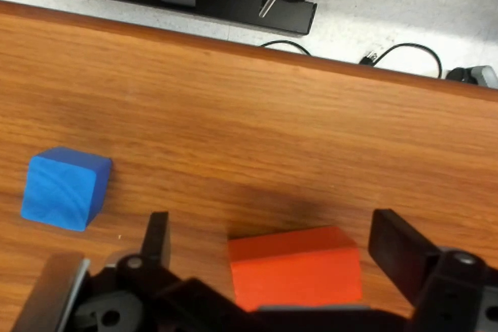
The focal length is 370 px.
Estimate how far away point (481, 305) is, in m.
0.09
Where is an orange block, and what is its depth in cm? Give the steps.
Position in the image: (295, 267)
Edge pixels: (232, 276), (358, 262)
Span in pixels = √((358 - 232)² + (276 - 262)²) = 127 px
True span ≈ 5.2 cm
Depth = focal length · true span / span in pixels = 370 · 5.2 / 127 = 15.1 cm
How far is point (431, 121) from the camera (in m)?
0.18
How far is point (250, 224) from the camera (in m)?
0.20
